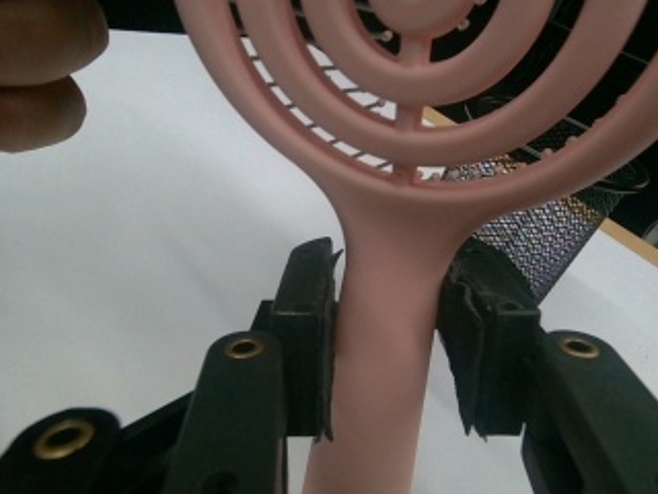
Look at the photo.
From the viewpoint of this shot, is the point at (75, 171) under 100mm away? No
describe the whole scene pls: A black two-jaw gripper is positioned around the handle of a pink vented hairbrush, above a white surface. Fingertips show at the upper left, and a shiny, multicolored textured object sits behind the brush on the right.
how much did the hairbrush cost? Can't tell from the photo.
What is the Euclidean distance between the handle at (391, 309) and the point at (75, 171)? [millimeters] 229
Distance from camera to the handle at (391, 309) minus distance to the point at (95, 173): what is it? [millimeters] -169
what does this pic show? A pink hairbrush with its handle between the black jaws of a gripper, with a white surface behind it.
